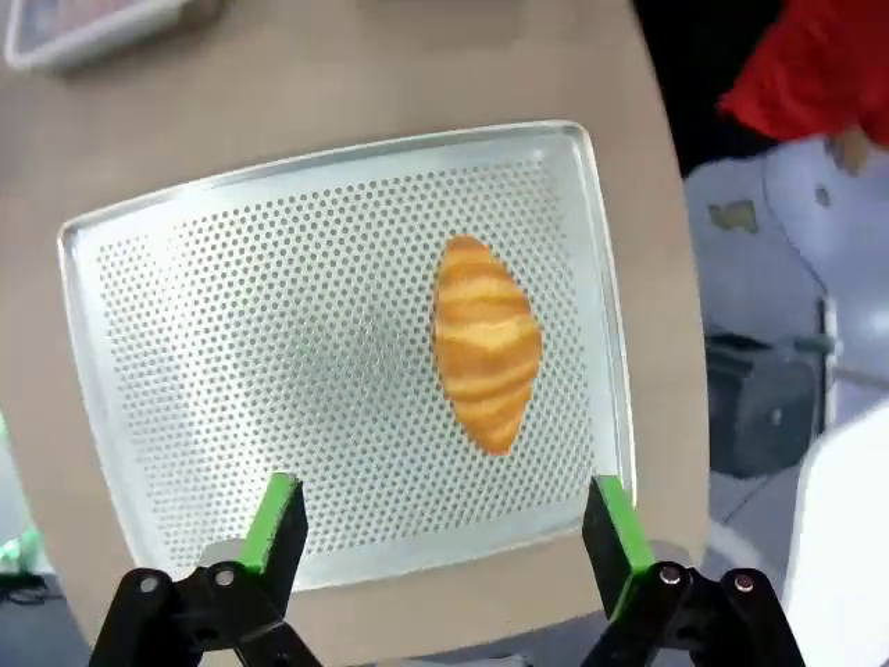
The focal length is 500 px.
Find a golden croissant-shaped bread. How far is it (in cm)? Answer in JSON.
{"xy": [485, 343], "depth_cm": 30.5}
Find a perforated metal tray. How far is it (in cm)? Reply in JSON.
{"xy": [210, 349], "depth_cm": 32.9}
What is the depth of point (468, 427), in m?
0.334
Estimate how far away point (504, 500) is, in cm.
36.9
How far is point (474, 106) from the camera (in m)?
0.341
